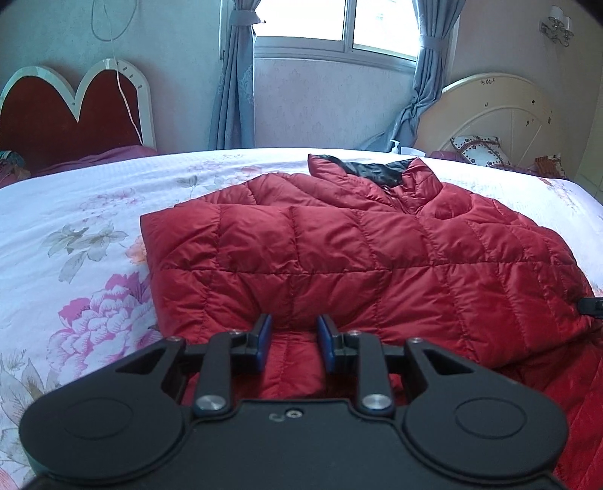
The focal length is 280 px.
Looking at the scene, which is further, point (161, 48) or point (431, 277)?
point (161, 48)

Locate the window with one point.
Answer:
[339, 22]

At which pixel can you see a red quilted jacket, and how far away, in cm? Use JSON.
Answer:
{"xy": [358, 264], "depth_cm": 17.9}

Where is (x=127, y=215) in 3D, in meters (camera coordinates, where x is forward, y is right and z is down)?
(0.281, -0.193, -0.047)

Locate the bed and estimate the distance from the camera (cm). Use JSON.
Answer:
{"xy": [75, 225], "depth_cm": 25.9}

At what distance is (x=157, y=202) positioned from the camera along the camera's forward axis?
30.4 centimetres

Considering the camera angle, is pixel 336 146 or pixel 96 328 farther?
pixel 336 146

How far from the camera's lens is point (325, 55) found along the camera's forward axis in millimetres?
1056

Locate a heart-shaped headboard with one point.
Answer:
(71, 112)

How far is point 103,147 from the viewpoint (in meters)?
1.048

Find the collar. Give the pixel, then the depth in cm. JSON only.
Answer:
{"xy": [372, 172], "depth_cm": 37.0}

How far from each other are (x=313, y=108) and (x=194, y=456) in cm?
137.8

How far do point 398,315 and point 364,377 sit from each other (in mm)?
99

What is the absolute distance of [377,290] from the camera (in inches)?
6.79

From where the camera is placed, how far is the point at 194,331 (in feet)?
0.456

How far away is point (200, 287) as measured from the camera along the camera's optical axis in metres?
0.167

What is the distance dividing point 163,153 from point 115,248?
1.190m

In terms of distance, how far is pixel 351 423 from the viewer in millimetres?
55

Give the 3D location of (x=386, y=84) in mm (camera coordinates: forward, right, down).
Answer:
(1157, 444, -845)

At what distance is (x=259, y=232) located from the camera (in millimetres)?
192

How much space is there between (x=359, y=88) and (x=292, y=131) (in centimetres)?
39.8
